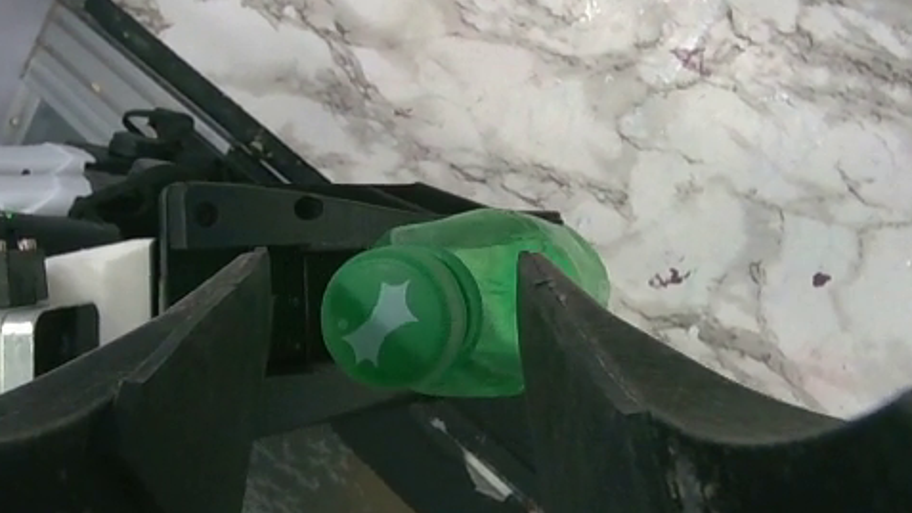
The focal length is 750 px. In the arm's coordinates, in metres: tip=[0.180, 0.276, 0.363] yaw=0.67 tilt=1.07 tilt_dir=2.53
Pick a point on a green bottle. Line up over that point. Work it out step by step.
Green bottle: pixel (421, 311)
Going straight down, the gripper lands at: (410, 271)
Gap right in the image ≈ 0.002 m
Gap up in the image ≈ -0.008 m
Image right, in the arm's axes = (cos(yaw), sin(yaw)) = (cos(0.67), sin(0.67)) = (0.784, 0.621)
Image up, in the arm's axes = (-sin(yaw), cos(yaw)) = (-0.621, 0.784)
Move = gap right × image right + gap up × image up = 0.002 × (0.784, 0.621) + (-0.008) × (-0.621, 0.784) = (0.007, -0.005) m
New position = tip + move = (0.180, 0.276) + (0.007, -0.005) = (0.187, 0.271) m
Length of the move = √(0.007² + (-0.005)²) = 0.009 m
Already lined up (within 0.02 m)? 0.009 < 0.02, so yes
